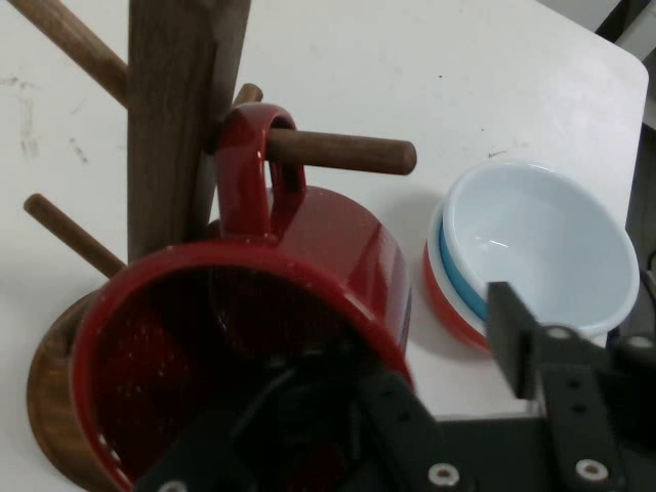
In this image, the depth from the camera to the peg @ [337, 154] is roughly 6.7 in.
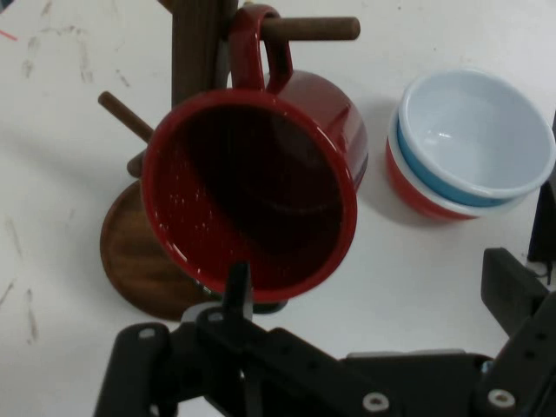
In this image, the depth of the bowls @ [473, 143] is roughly 21.1 in.
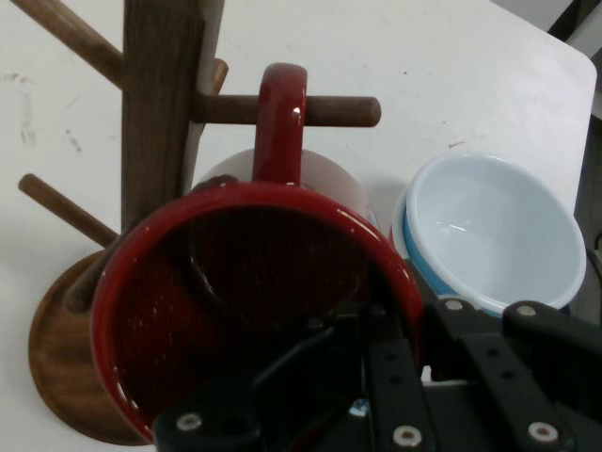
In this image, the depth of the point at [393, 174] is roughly 22.0 in.
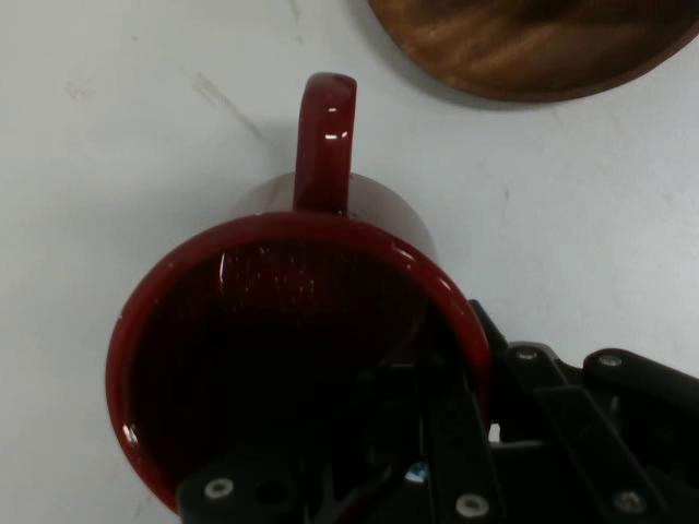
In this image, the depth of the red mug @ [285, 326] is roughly 8.8 in.
